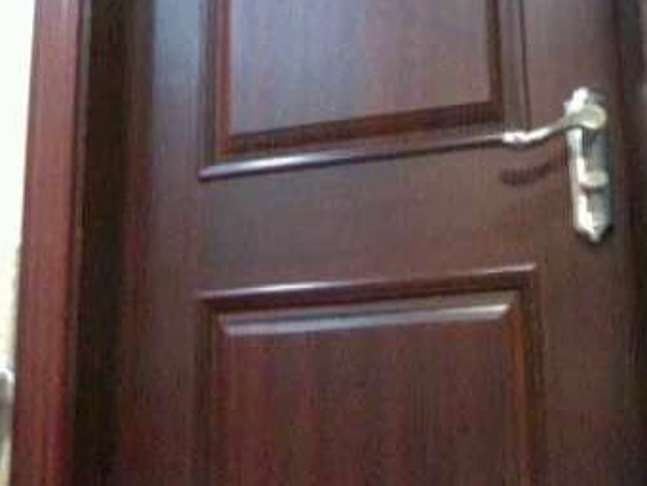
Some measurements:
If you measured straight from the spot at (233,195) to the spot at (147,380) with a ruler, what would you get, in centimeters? around 23 cm
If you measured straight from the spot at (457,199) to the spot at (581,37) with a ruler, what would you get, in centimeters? around 22 cm
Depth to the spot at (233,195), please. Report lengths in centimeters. around 89 cm
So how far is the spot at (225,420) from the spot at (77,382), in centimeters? around 19 cm
